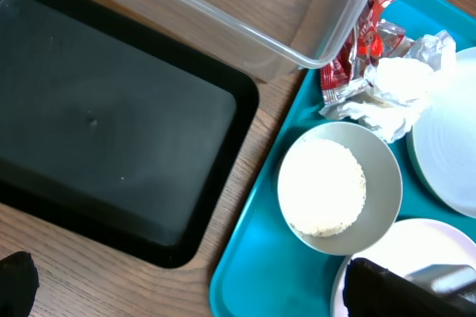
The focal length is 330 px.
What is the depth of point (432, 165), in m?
0.352
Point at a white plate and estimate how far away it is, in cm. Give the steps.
Position in the image: (458, 139)
Edge pixels: (458, 53), (458, 211)
Size in the image = 211 - 53 = 158 px
Real size: about 17.2 cm
Distance = focal length * real size / size in the image = 330 * 17.2 / 158 = 35.9 cm
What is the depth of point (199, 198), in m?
0.320
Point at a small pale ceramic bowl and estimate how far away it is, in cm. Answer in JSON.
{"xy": [345, 133], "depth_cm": 31.3}
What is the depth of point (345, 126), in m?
0.302
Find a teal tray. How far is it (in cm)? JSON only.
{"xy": [274, 277], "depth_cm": 32.9}
